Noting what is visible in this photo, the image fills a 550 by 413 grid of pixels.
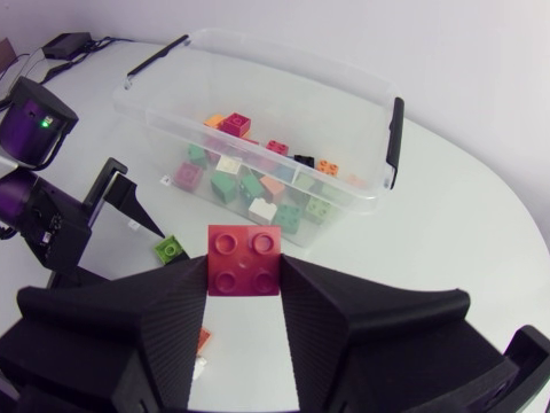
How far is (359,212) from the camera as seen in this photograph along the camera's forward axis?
18.6 cm

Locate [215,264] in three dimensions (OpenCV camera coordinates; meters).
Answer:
(-0.024, 0.025, 0.106)

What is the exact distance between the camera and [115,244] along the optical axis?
0.314 meters

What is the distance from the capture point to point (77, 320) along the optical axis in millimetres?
36

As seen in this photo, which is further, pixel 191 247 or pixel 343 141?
pixel 343 141

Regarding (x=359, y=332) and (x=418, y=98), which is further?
(x=418, y=98)

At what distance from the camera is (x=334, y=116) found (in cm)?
32.9

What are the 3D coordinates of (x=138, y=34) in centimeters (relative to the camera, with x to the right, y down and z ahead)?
(-40.7, -52.5, 58.9)

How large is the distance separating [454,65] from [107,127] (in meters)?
0.708

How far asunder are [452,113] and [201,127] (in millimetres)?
544

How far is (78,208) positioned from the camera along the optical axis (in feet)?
0.628

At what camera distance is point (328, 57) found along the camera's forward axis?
27.3cm

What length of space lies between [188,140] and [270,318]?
222 millimetres

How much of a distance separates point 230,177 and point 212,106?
0.642 feet

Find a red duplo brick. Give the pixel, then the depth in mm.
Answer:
[244, 258], 107 mm

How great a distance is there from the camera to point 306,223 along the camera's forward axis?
10.81 inches

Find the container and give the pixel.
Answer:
(372, 172)

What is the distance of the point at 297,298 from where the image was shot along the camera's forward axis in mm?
83

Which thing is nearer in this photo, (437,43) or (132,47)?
(437,43)
